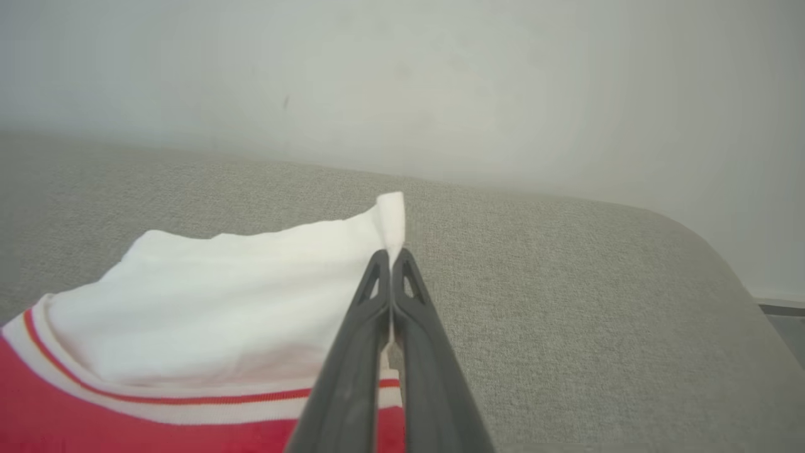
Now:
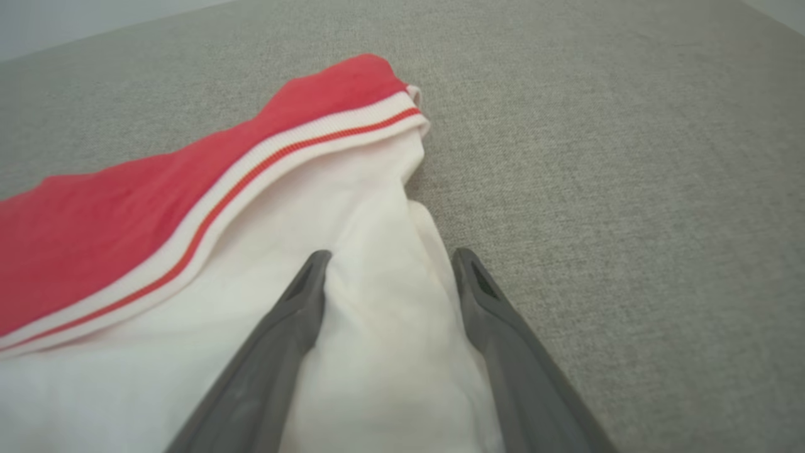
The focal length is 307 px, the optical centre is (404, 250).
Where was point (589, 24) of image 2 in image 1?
[638, 424]
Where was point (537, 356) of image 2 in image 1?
on the gripper
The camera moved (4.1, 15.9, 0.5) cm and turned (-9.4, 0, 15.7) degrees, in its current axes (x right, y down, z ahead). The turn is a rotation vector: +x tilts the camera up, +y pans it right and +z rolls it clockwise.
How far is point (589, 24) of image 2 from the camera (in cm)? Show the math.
In image 1: (638, 424)
Lens distortion: too large to triangulate
Depth ≈ 16.9 cm
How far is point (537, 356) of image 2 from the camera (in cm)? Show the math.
In image 1: it moves with the camera, so can't triangulate
Depth ≈ 6.8 cm
